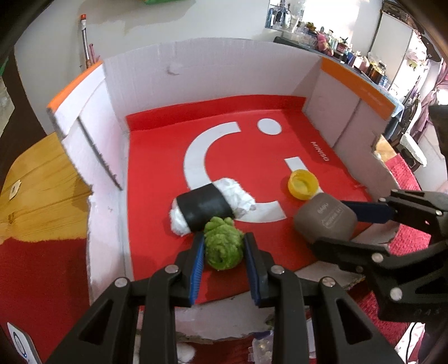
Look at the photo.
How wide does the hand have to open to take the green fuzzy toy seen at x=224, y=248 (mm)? 24 millimeters
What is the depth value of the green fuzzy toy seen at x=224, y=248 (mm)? 99 millimeters
